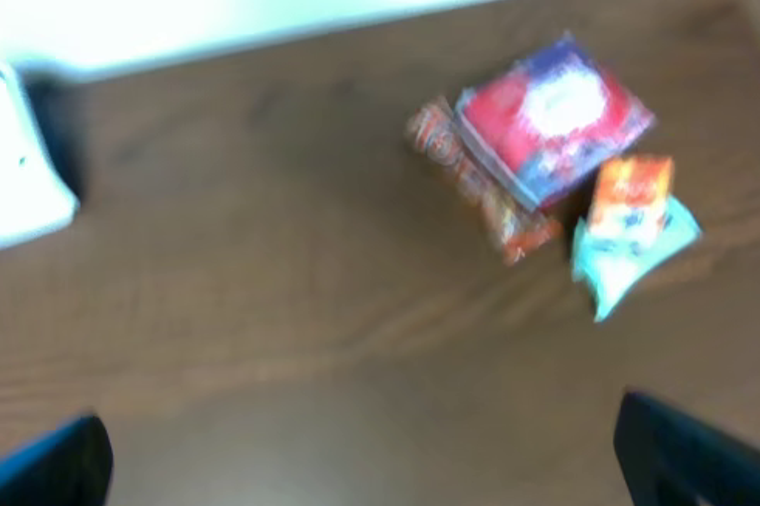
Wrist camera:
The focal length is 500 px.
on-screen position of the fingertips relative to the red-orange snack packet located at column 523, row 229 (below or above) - Below.
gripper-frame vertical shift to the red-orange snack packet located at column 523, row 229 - Down: 3.5 inches.
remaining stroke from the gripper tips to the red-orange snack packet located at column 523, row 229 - 13.7 inches.
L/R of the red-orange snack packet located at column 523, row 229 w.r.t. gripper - Right.
